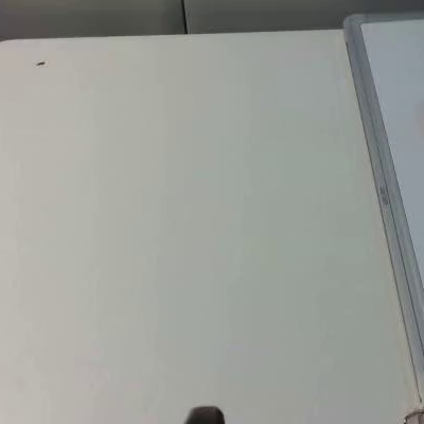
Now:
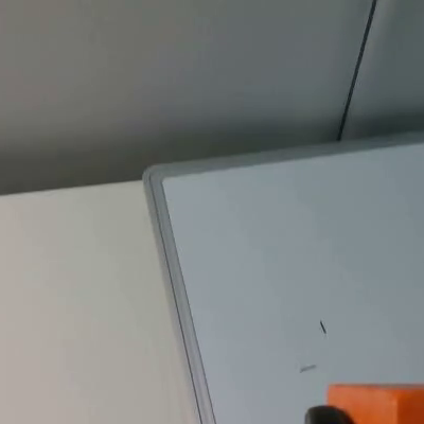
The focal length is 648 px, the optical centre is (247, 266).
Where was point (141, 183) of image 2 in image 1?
[340, 30]
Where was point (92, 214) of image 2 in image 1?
[297, 45]
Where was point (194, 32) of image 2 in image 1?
out of view
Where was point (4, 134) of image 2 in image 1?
out of view
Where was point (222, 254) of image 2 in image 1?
[408, 72]
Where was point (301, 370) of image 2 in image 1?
out of view
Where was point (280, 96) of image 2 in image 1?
out of view
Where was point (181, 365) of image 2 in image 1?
[367, 138]
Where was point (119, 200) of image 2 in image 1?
[320, 38]
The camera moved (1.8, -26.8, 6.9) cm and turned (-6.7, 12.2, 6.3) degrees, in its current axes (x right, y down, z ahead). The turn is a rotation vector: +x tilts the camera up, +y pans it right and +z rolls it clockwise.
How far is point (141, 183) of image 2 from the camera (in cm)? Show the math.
In image 1: (340, 30)
Lens distortion: small
With the camera's turn undone = (340, 30) rotated by (6.7, -12.2, -6.3) degrees = (171, -61)
Disparity in y = -61 − 183 = -244 px
Pixels from centre = -61 − 266 = -327 px
Depth = (focal length × move down − pixels from centre × move ahead) / disparity = (648 × (-26.8) − (-327) × 6.9) / (-244) = (-17366.4 − (-2256.3)) / (-244) = -15110.1 / (-244) = 61.9 cm
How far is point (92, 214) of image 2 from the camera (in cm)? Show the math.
In image 1: (297, 45)
Lens distortion: small
With the camera's turn undone = (297, 45) rotated by (6.7, -12.2, -6.3) degrees = (127, -43)
Disparity in y = -43 − 214 = -257 px
Pixels from centre = -43 − 266 = -309 px
Depth = (focal length × move down − pixels from centre × move ahead) / disparity = (648 × (-26.8) − (-309) × 6.9) / (-257) = (-17366.4 − (-2132.1)) / (-257) = -15234.3 / (-257) = 59.3 cm
